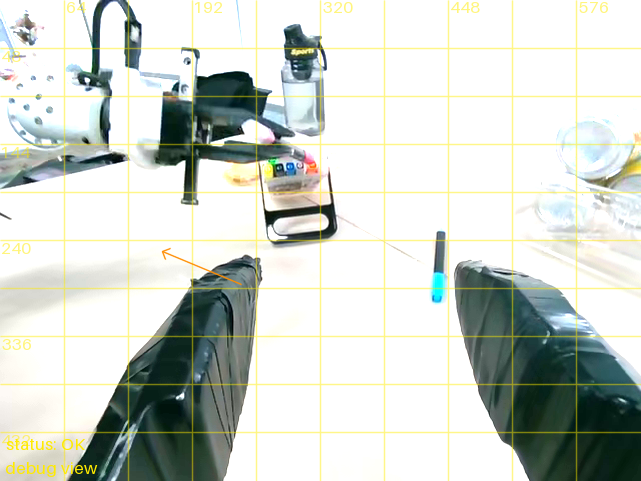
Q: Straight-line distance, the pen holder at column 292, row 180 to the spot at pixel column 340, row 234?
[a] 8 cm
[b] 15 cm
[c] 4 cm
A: [a]
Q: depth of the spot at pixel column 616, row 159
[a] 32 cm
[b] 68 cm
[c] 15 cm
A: [a]
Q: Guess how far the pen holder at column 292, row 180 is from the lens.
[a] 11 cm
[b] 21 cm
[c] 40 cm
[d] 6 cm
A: [c]
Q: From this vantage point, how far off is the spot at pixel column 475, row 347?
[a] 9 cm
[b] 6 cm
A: [a]
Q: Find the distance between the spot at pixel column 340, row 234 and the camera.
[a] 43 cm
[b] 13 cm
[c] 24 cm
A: [a]
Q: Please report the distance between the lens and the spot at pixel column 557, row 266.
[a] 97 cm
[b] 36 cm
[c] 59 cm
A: [b]
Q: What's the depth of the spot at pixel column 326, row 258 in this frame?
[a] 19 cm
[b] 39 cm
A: [b]
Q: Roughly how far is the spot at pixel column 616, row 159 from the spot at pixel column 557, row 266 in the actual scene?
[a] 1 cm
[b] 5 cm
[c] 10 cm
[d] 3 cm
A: [c]
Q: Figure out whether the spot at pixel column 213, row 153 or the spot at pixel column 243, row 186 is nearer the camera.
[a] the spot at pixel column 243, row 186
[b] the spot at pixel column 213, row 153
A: [b]
